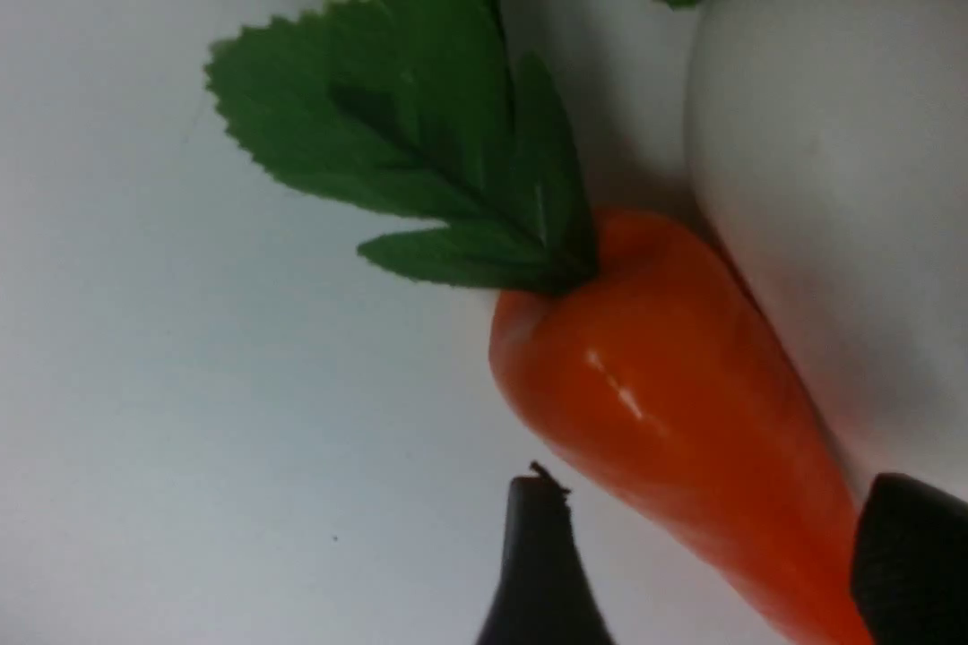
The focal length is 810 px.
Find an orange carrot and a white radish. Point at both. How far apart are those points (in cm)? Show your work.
Orange carrot: pixel (654, 393), depth ≈ 12.3 cm
White radish: pixel (825, 224), depth ≈ 12.0 cm
Offset in the image plane ≈ 3.5 cm
Depth offset = 12.3 − 12.0 = 0.3 cm
Straight-line distance = √(offset in the image plane² + depth offset²) = √(3.5² + 0.3²) = 3.5 cm
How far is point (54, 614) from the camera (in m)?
0.168
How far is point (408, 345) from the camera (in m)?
0.163
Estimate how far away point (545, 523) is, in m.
0.098
